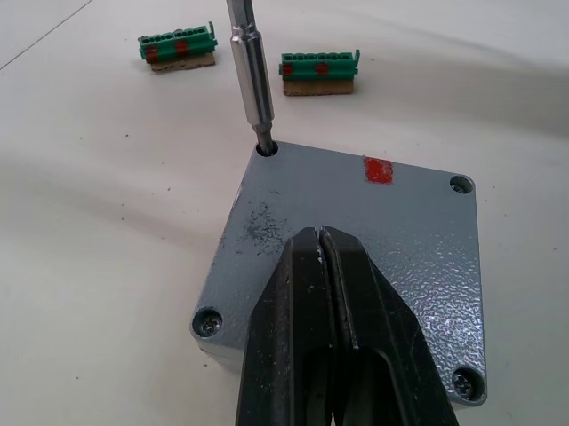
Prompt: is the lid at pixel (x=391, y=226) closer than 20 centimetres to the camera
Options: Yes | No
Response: Yes

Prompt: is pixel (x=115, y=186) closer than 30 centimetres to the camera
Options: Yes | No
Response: Yes

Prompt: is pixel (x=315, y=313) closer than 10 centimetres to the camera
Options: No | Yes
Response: Yes

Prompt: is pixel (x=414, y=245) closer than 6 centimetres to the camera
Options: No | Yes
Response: No

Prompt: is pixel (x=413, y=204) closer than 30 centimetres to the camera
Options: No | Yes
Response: Yes

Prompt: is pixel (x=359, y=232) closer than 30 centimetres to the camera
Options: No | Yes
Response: Yes

